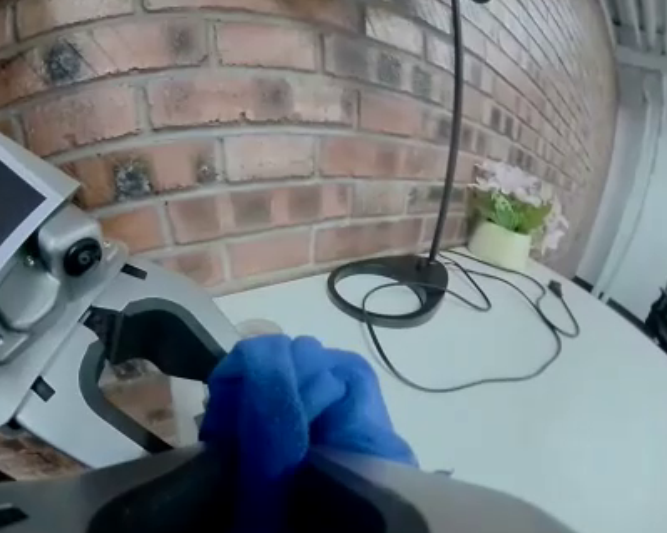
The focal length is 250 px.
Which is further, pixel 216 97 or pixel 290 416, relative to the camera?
pixel 216 97

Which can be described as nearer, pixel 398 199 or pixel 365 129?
pixel 365 129

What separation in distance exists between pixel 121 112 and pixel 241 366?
0.831 feet

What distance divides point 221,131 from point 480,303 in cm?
40.2

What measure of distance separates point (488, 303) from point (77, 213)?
451 millimetres

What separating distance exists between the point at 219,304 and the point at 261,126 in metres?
0.213

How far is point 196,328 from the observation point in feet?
0.375

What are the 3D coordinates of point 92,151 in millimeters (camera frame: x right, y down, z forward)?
(-210, -121, 160)

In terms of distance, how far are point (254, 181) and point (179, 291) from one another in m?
0.192

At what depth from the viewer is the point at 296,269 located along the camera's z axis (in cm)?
35.8

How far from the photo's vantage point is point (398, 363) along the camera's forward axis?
0.772ft

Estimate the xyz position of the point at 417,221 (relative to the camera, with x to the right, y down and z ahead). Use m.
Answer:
(0.152, -0.083, 0.470)

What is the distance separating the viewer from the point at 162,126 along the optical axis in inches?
7.65

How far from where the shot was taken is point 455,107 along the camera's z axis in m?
0.310

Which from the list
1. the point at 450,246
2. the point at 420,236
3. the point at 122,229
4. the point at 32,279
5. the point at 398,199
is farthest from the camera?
the point at 450,246

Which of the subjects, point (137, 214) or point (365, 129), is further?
point (365, 129)

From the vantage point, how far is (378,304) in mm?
324

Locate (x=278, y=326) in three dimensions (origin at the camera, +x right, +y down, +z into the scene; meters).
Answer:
(-0.058, 0.065, 0.261)

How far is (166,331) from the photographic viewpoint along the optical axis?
0.381ft

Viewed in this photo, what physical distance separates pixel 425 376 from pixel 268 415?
19.0 centimetres

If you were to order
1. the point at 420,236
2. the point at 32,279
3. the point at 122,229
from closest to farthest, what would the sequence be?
the point at 32,279, the point at 122,229, the point at 420,236

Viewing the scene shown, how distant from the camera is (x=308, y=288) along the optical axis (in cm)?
34.1

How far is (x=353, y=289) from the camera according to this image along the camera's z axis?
350 millimetres
